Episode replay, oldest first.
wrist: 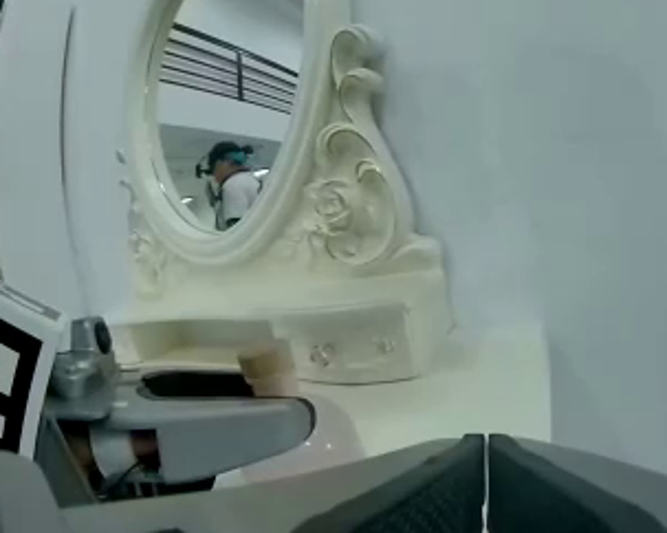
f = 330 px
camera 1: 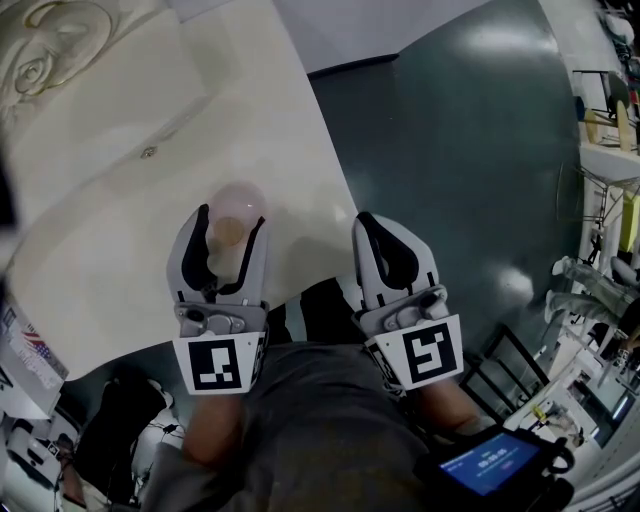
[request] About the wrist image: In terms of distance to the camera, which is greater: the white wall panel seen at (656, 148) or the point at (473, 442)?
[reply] the white wall panel seen at (656, 148)
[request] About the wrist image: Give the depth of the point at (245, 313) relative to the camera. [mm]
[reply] approx. 416 millimeters
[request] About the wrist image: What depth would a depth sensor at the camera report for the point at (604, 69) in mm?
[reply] approx. 263 millimeters
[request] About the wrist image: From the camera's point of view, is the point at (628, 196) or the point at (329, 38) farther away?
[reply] the point at (329, 38)
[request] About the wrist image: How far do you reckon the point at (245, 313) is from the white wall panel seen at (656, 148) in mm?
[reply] approx. 525 millimeters
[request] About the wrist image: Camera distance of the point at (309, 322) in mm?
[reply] approx. 350 millimeters
